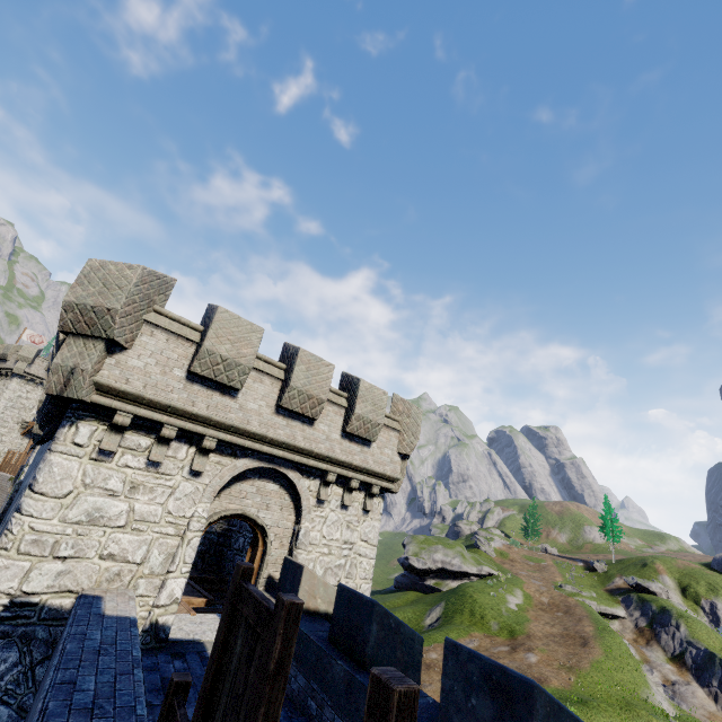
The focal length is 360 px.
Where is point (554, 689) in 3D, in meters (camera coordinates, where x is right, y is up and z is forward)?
(14.26, -24.24, 26.61)

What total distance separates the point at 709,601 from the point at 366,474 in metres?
63.6

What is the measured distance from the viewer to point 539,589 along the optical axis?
153 feet

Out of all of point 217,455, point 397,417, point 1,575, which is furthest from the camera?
point 397,417

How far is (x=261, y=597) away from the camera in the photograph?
254 centimetres

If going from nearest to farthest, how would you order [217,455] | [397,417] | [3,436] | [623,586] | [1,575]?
1. [1,575]
2. [217,455]
3. [397,417]
4. [3,436]
5. [623,586]

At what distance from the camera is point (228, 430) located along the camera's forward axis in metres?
9.39

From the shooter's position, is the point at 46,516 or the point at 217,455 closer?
the point at 46,516

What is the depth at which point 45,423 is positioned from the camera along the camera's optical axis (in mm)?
11023

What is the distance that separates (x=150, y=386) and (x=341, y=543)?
7475 millimetres

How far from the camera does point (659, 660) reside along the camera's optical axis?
3669 centimetres

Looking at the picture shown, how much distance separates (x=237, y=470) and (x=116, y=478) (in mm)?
2717

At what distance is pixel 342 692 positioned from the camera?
5730 millimetres

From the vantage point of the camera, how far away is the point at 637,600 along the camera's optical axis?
45.9 meters

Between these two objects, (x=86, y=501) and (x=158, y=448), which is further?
(x=158, y=448)

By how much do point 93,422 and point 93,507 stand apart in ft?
5.81

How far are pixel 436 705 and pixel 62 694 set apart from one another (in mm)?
4678

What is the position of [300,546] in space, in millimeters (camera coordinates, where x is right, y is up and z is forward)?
(-1738, -5345, 10398)

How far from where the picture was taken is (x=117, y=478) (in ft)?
26.2

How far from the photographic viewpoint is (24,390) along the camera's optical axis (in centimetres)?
4044

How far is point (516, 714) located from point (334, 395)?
884cm

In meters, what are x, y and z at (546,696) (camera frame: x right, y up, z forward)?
(1.99, -3.60, 3.87)

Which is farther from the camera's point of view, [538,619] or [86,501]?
[538,619]
